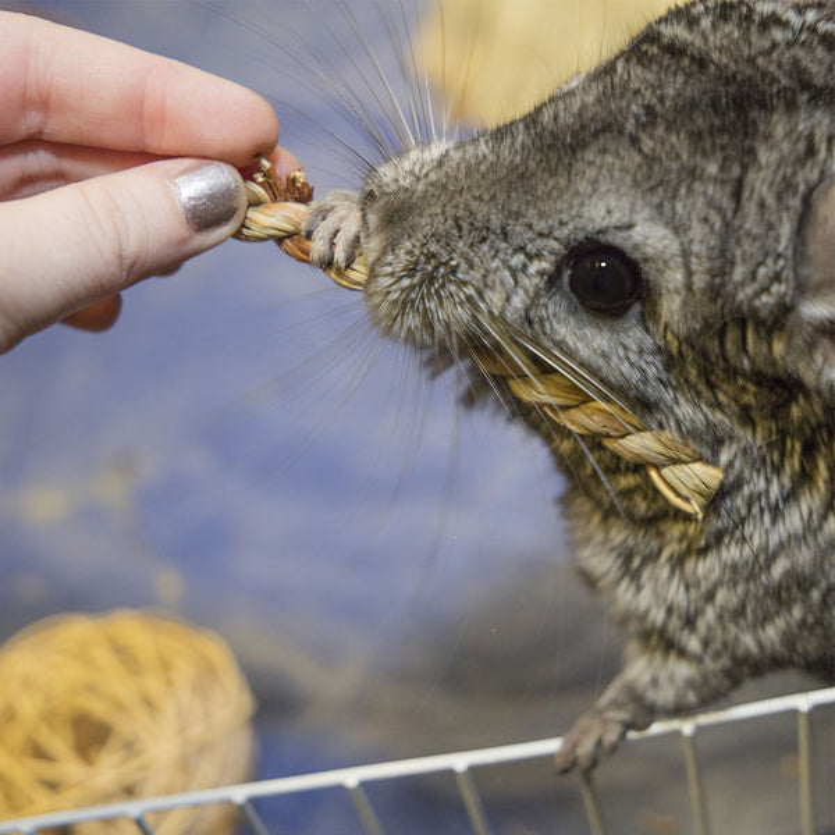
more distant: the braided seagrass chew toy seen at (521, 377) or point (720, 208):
the braided seagrass chew toy seen at (521, 377)
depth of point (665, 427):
178 mm
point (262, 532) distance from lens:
265 mm
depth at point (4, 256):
162 mm
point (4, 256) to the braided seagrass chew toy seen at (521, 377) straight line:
75 mm
